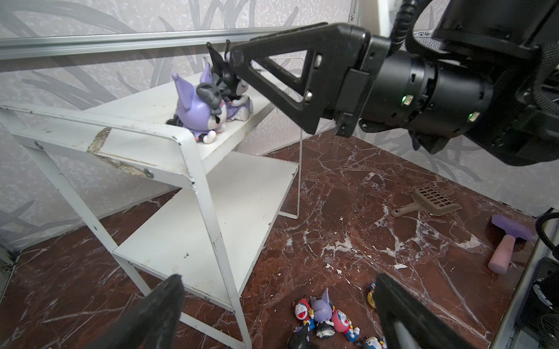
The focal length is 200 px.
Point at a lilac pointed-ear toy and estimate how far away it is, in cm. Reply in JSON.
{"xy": [201, 112], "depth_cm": 13.3}
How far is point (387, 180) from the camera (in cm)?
64.3
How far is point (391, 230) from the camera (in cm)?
49.2
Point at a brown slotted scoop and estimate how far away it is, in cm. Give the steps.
Pixel: (429, 200)
Opposite edges: (425, 186), (426, 211)
Size in the image = sqrt((426 - 425)^2 + (211 - 186)^2) = 25 px
Real size: about 7.4 cm
Depth = focal length * real size / size in the image = 200 * 7.4 / 25 = 59.2 cm
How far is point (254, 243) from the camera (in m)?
0.28
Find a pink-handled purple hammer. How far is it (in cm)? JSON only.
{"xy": [499, 255], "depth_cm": 41.1}
